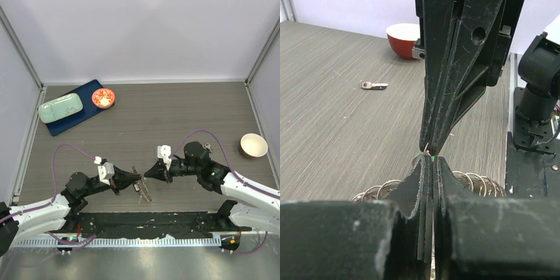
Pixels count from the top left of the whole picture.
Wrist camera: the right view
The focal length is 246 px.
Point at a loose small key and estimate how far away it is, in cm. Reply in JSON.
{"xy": [374, 85], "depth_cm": 51.5}
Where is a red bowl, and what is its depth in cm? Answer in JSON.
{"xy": [403, 39], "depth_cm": 56.5}
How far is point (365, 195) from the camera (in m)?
0.322
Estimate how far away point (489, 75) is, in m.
0.193
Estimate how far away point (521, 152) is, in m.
0.409
